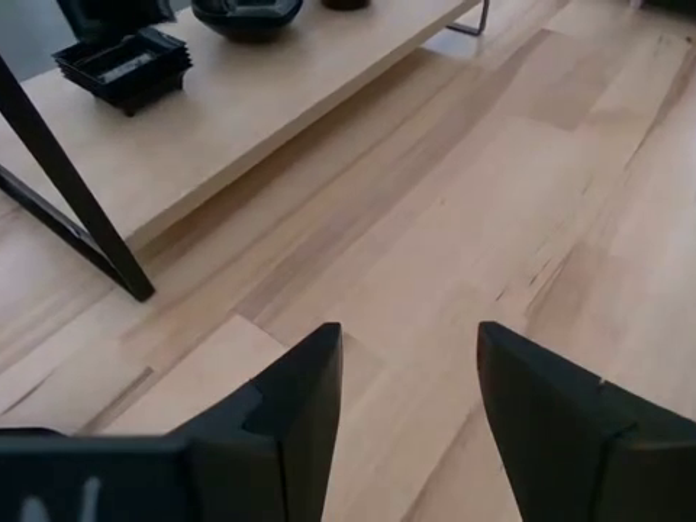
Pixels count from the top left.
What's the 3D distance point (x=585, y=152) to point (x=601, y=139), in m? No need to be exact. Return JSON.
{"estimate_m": 0.02}
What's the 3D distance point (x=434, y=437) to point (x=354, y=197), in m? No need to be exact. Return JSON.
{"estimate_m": 0.17}
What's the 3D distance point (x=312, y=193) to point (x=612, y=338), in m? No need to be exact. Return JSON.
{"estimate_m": 0.21}
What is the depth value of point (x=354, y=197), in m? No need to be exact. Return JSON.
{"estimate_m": 0.33}
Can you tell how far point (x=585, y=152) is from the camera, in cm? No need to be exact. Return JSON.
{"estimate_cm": 34}
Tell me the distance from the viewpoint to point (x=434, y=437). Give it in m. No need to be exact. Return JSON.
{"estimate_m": 0.22}
